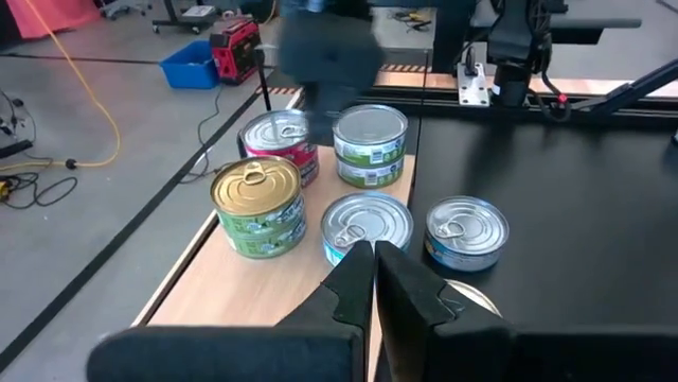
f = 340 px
The depth of point x=639, y=314 minus the depth of point x=340, y=281 comes out to 239 mm.
The camera is separated from point x=348, y=273 by 80 mm.
Measured from the camera, point x=53, y=197 is 1854 mm away.
Comparing how far point x=111, y=295 and point x=511, y=235 are from the camera, the nearer is point x=511, y=235.
